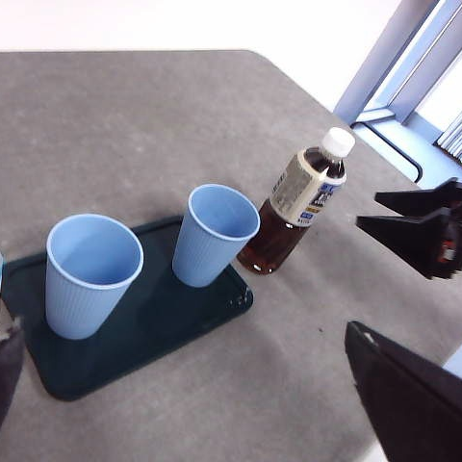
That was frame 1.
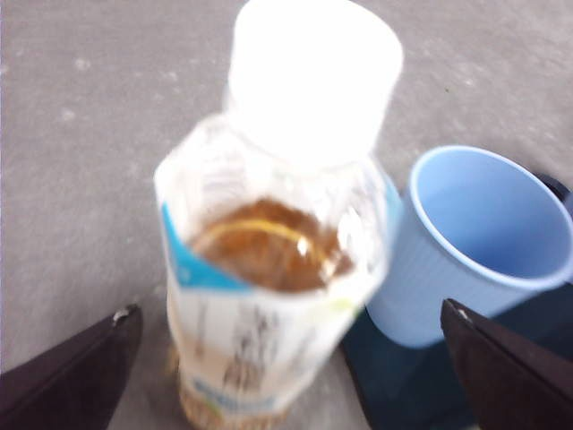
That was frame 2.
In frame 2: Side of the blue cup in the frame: right.
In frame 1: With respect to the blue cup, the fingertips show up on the right side of the frame.
